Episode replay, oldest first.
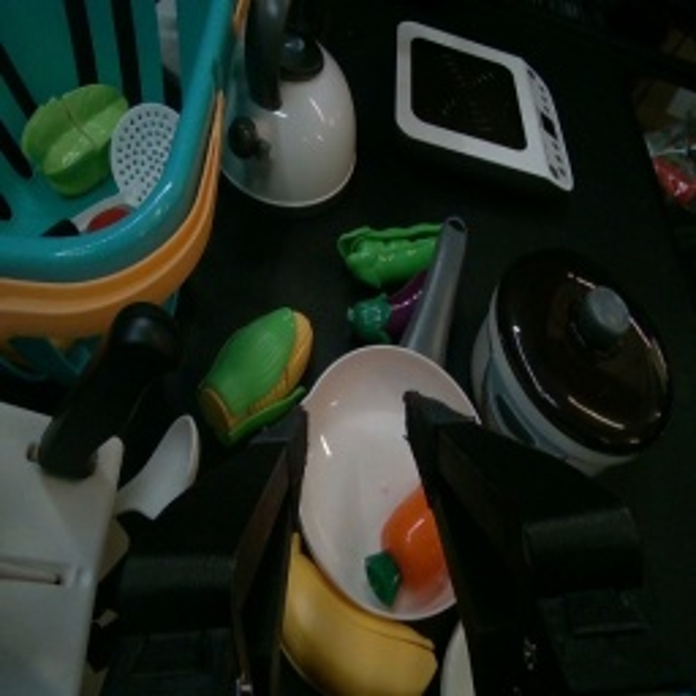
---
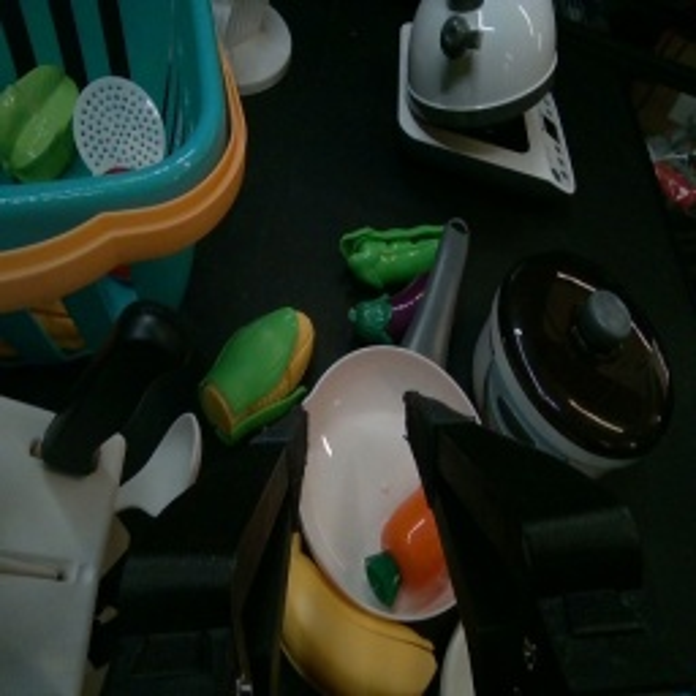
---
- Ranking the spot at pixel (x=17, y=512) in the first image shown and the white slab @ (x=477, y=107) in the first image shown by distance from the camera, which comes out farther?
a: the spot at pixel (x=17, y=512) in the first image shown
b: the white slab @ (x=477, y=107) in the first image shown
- b
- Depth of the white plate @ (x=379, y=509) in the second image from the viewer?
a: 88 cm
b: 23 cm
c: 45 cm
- b
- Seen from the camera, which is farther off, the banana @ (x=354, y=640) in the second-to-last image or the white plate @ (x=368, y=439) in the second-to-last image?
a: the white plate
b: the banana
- a
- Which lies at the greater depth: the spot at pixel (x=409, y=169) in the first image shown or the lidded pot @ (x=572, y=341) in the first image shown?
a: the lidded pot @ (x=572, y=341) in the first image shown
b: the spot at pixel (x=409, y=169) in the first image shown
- b
